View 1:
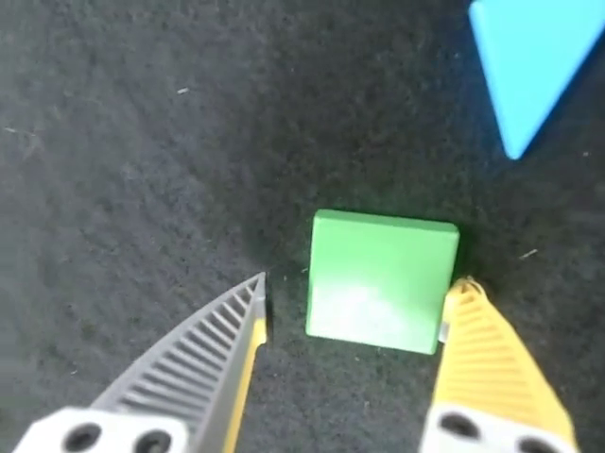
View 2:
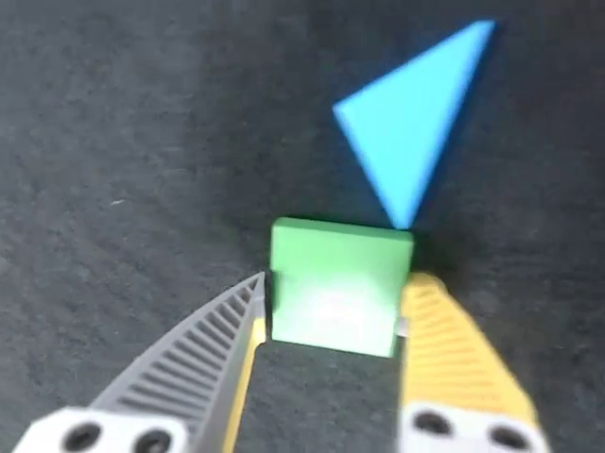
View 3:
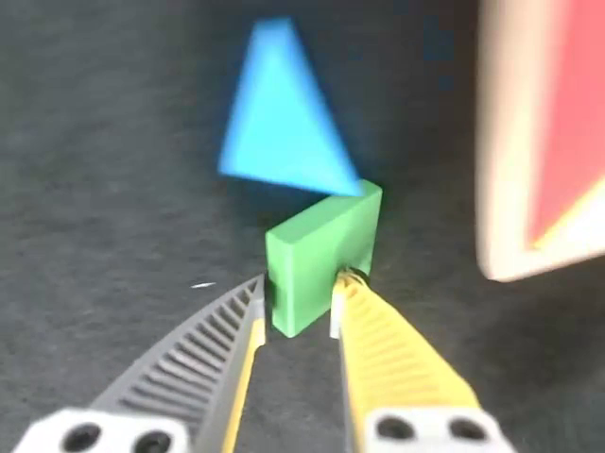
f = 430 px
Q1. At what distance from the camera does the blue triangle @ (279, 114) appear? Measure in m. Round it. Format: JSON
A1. {"estimate_m": 0.11}

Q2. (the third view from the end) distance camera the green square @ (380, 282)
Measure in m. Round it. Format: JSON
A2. {"estimate_m": 0.11}

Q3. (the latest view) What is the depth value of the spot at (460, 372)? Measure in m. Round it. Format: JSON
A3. {"estimate_m": 0.19}

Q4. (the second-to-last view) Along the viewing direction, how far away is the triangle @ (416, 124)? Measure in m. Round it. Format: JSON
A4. {"estimate_m": 0.10}

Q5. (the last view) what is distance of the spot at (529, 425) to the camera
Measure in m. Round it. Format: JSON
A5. {"estimate_m": 0.22}

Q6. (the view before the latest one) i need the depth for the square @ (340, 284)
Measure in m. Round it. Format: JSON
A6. {"estimate_m": 0.12}

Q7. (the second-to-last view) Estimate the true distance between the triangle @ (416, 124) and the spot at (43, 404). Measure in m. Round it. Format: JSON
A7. {"estimate_m": 0.19}

